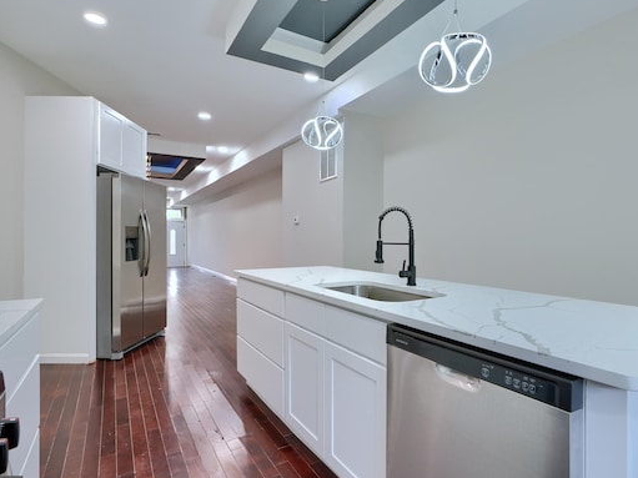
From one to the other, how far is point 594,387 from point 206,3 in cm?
313

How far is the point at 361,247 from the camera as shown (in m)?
4.11

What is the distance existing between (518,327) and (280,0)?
7.57 ft

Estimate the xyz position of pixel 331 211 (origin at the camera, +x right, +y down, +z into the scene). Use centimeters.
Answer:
(16, -33, 420)

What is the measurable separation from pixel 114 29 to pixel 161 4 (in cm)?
62

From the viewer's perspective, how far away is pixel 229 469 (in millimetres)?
1822

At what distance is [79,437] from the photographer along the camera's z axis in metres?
2.17

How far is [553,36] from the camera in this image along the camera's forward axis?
236 cm

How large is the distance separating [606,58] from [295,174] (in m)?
3.63

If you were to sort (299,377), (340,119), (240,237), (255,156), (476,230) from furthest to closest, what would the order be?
(240,237)
(255,156)
(340,119)
(476,230)
(299,377)

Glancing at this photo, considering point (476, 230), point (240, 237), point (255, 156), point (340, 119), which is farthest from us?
point (240, 237)

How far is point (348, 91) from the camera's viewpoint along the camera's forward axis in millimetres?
3680

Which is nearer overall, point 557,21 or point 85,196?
point 557,21

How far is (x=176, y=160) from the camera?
26.1 ft

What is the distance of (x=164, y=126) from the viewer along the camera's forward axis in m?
5.61

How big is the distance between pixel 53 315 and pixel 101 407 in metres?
1.31

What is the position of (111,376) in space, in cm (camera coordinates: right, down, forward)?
(-177, 117, 310)

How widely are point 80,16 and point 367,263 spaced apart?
346 centimetres

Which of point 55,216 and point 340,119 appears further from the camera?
point 340,119

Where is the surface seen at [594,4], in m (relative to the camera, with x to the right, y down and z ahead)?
(1.66, -1.41, 2.03)

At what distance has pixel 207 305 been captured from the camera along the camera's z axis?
236 inches

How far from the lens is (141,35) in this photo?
3050 millimetres

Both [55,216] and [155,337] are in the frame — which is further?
[155,337]
